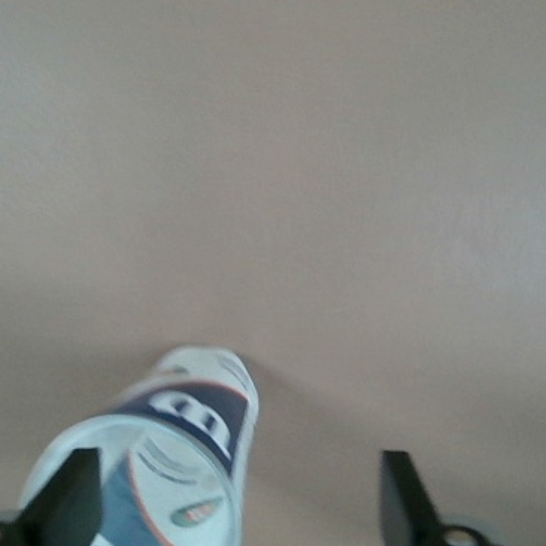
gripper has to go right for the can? no
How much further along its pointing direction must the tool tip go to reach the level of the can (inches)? Around 1.7 inches forward.
